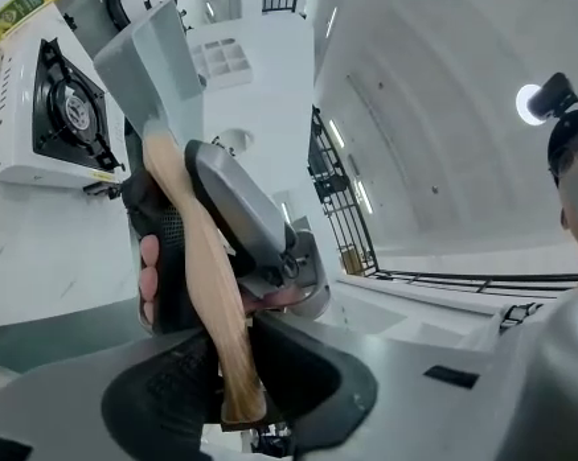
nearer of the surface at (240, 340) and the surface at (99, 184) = surface at (240, 340)
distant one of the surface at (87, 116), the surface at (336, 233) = surface at (336, 233)
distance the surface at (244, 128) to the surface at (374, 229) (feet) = 17
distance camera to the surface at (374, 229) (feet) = 20
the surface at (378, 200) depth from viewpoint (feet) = 20
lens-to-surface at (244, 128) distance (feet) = 9
